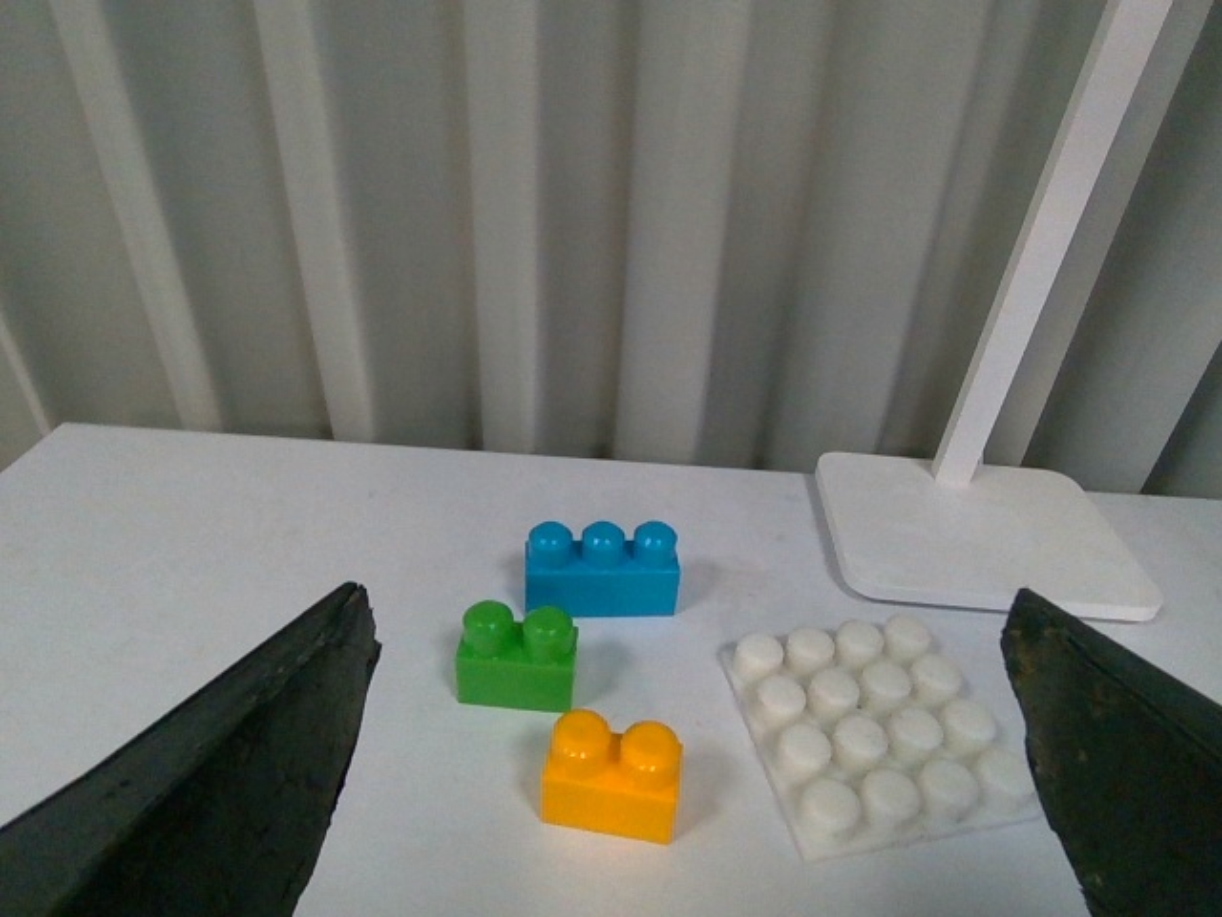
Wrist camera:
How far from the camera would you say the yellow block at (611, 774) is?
35.4 centimeters
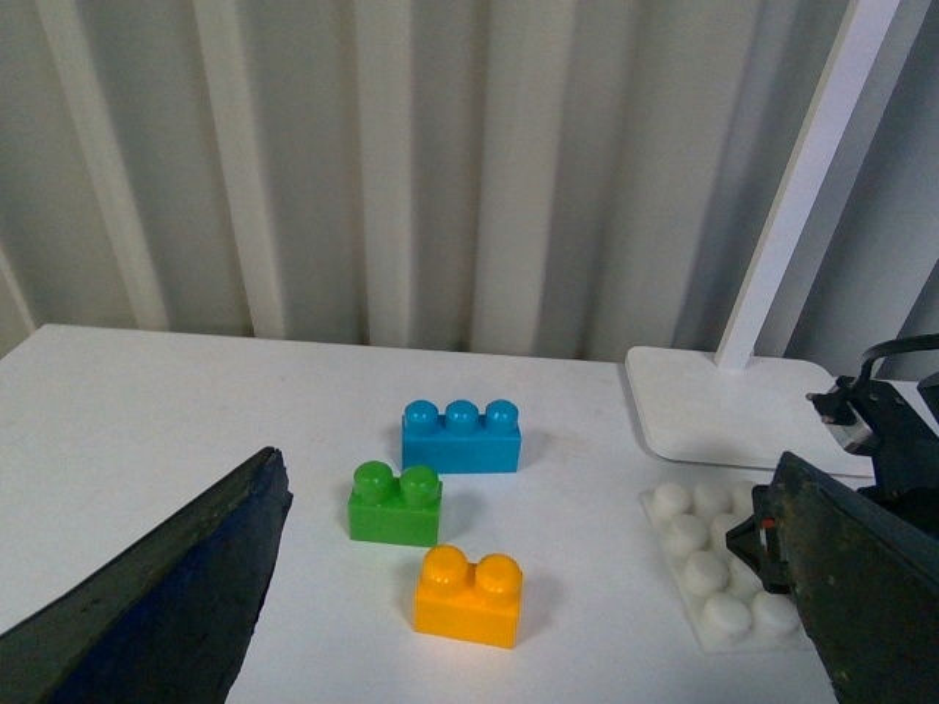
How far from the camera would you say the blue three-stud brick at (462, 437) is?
47.1 centimeters
